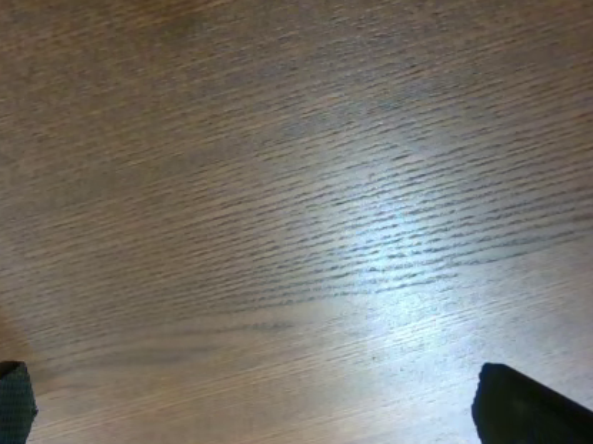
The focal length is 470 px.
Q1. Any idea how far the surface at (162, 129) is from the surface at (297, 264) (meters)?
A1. 0.078

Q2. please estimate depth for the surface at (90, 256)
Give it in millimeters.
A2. 168

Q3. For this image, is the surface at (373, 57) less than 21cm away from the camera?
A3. yep

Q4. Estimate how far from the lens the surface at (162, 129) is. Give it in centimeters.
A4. 15.0

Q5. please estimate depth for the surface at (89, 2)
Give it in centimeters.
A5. 12.7

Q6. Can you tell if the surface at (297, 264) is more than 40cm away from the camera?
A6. nope

